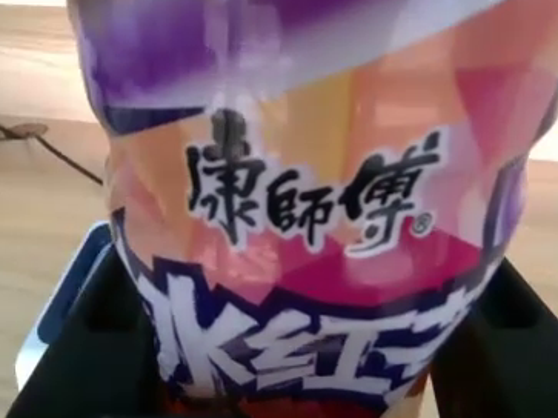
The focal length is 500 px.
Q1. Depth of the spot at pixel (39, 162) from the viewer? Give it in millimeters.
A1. Roughly 473 millimeters.

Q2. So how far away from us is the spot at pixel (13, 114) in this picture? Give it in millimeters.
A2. 552 millimeters from the camera.

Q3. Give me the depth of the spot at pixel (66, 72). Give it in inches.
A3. Depth: 19.9 inches.

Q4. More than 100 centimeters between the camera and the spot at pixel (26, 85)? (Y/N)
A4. N

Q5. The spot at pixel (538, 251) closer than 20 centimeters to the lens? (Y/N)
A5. N

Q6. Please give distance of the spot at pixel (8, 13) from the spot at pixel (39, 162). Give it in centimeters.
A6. Roughly 14.8 centimeters in a straight line.

